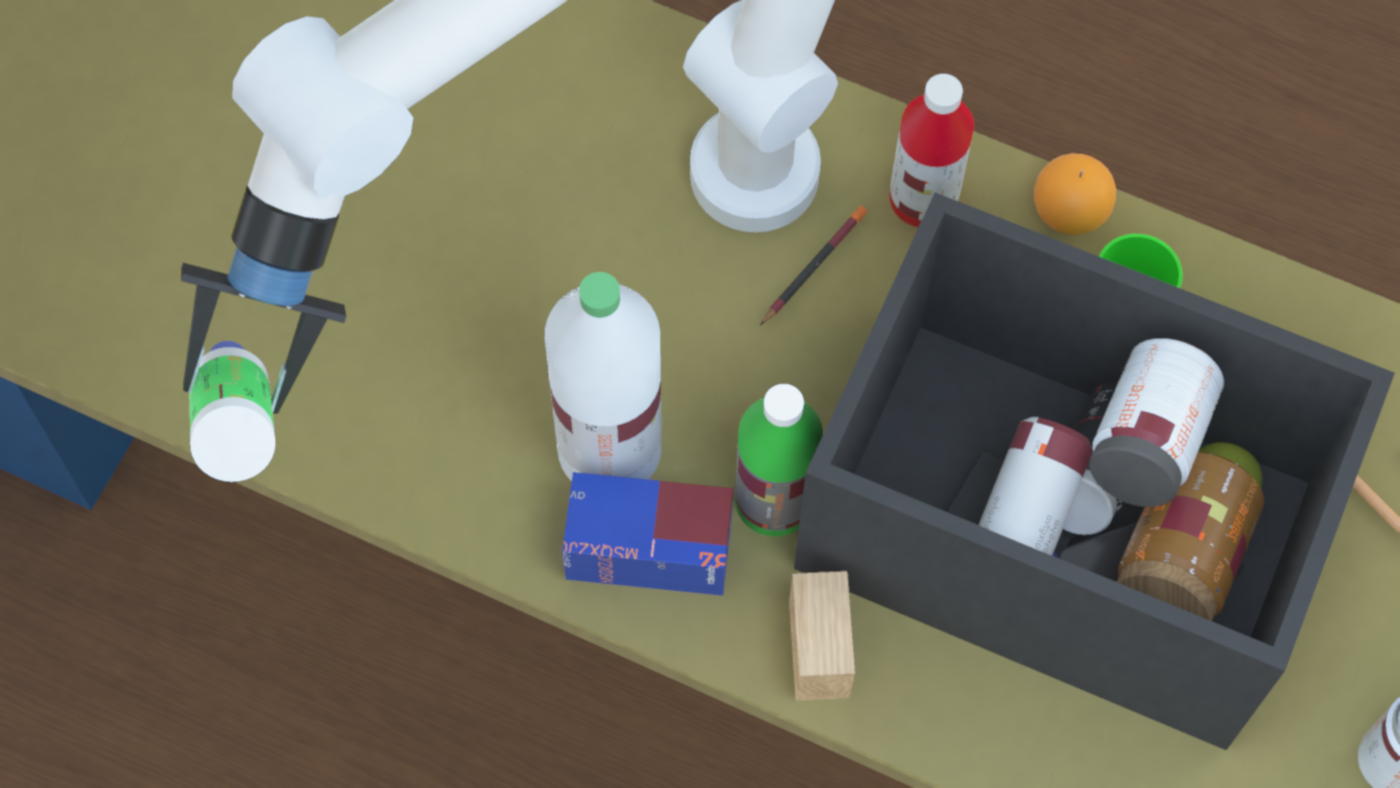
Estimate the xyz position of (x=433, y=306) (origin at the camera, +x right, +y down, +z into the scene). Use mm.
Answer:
(-231, -76, 2241)

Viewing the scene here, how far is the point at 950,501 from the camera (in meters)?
2.17

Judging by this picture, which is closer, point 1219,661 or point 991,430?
point 1219,661

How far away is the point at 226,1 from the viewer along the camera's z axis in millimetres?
2359

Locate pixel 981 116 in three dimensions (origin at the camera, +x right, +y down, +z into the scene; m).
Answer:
(0.365, -0.360, 3.356)

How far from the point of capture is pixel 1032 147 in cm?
333.9

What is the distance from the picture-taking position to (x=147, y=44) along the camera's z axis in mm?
2341

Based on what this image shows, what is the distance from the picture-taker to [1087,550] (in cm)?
206.9

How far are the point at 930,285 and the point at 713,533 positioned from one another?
0.28 metres

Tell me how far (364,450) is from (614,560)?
9.95 inches

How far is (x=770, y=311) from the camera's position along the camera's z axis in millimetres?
2233

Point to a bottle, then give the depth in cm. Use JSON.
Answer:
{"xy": [605, 380], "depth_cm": 195.6}

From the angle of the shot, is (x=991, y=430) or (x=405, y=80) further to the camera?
(x=991, y=430)

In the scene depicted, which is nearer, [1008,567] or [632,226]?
[1008,567]

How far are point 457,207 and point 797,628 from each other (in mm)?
506

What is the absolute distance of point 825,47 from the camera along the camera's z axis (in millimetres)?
3394

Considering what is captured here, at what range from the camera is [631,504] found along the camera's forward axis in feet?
6.87

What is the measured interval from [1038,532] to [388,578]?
50.09 inches
